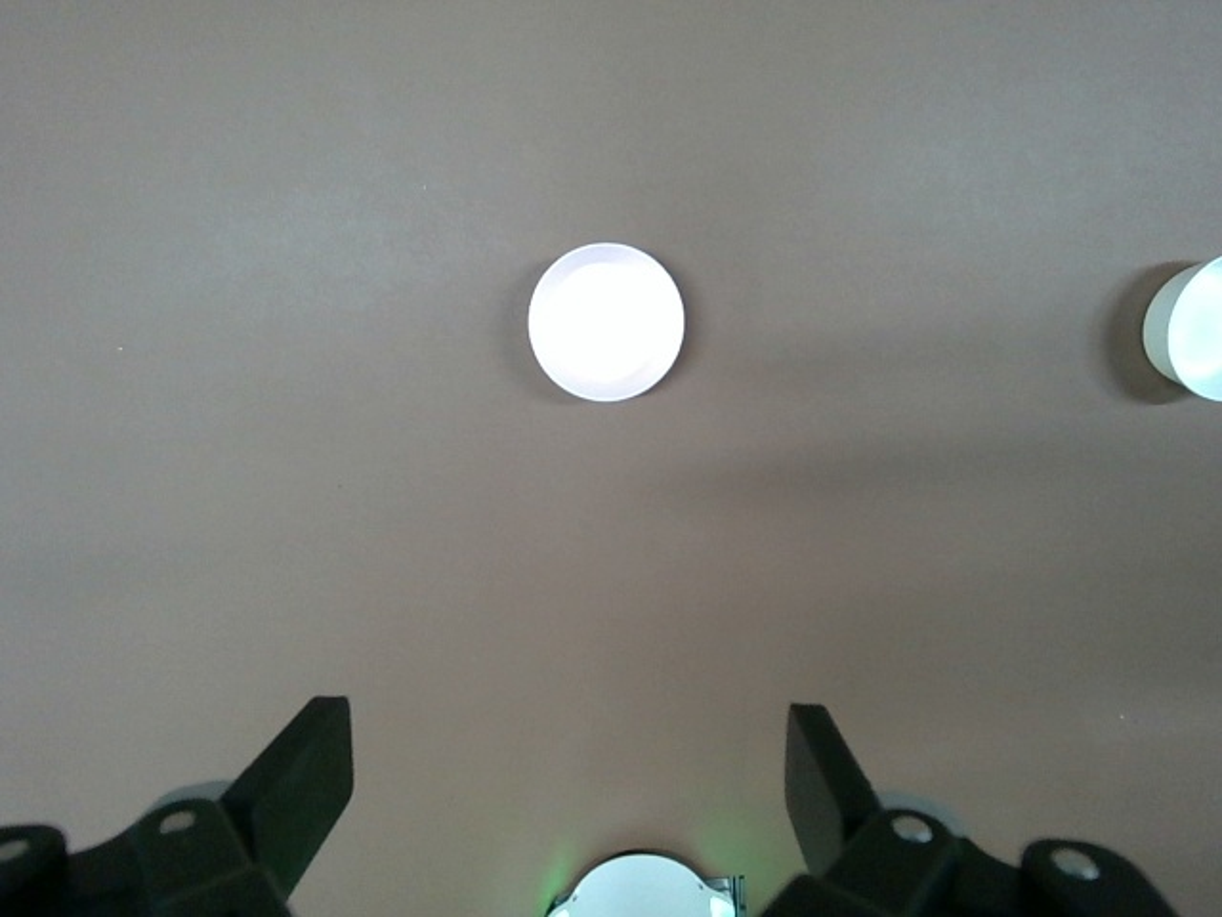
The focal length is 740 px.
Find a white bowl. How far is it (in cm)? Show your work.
Pixel: (1192, 327)
Edges: (1180, 272), (1180, 386)
Apparent size = 386 - 272 = 114 px
True size ≈ 8.8 cm
Distance = focal length · true size / apparent size = 740 · 8.8 / 114 = 57.1 cm
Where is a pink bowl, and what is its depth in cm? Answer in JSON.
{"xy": [606, 319], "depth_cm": 59.2}
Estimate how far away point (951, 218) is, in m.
0.587
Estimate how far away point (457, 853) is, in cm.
70.4
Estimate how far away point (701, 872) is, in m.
0.712
